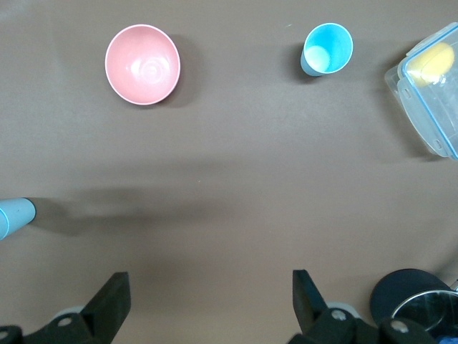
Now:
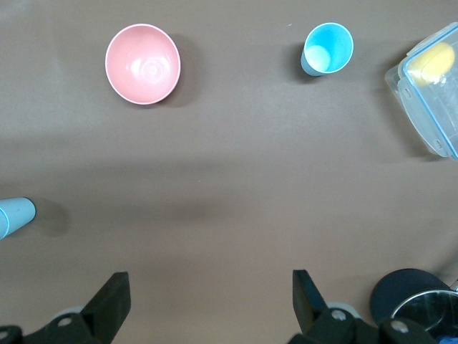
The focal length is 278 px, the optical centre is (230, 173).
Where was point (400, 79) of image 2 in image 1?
[399, 79]
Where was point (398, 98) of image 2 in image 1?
[398, 98]
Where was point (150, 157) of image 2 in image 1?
[150, 157]
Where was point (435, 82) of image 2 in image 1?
[435, 82]
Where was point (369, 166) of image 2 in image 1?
[369, 166]
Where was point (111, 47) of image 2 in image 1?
[111, 48]
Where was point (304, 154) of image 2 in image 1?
[304, 154]
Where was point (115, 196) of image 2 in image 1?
[115, 197]
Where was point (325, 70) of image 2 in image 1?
[324, 70]
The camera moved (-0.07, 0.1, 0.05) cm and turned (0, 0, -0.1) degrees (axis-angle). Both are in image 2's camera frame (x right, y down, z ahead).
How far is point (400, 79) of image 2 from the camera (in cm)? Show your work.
In image 1: (399, 79)
Lens distortion: small
Corrected for the turn = (399, 79) rotated by (0, 0, 0.1) degrees = (399, 79)
Parallax in x = 399 - 400 = -1 px, too small to triangulate
Depth by eye ≈ 48.1 cm
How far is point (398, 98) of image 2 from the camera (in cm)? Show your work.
In image 1: (398, 98)
Lens distortion: small
Corrected for the turn = (398, 98) rotated by (0, 0, 0.1) degrees = (398, 98)
Parallax in x = 398 - 398 = 0 px, too small to triangulate
Depth by eye ≈ 50.2 cm
